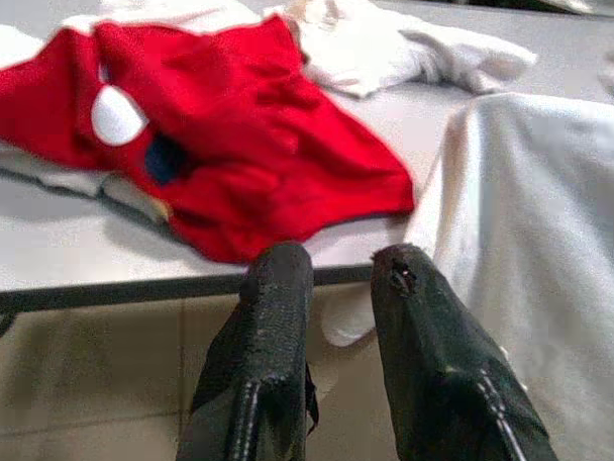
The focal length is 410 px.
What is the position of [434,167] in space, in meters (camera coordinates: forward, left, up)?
(0.252, -0.079, 0.039)

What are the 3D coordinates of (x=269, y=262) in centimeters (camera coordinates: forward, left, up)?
(8.2, 0.8, -0.7)

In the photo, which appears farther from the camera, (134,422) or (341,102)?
(134,422)

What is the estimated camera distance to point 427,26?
44.9 cm

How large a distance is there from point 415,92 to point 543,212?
0.956ft

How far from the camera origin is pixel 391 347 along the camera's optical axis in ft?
0.251

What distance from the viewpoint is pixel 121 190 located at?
0.228 m

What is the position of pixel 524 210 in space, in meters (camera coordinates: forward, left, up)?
(0.213, -0.115, 0.010)

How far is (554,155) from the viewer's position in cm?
20.4

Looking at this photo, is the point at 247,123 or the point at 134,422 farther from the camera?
the point at 134,422

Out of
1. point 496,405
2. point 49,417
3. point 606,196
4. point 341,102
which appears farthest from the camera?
point 49,417

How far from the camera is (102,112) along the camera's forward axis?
198 mm

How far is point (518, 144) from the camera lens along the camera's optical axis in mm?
211

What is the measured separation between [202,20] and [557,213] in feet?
1.436

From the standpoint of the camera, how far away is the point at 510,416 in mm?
55

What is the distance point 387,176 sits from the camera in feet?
0.914

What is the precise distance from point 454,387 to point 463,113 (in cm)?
20.4

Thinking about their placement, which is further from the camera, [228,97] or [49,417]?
[49,417]

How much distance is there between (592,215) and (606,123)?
0.044 metres

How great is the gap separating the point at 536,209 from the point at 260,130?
14.9 centimetres

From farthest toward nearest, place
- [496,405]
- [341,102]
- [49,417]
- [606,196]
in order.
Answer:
[49,417] → [341,102] → [606,196] → [496,405]

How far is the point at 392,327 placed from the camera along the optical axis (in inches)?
3.03

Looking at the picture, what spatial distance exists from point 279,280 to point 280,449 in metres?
0.028
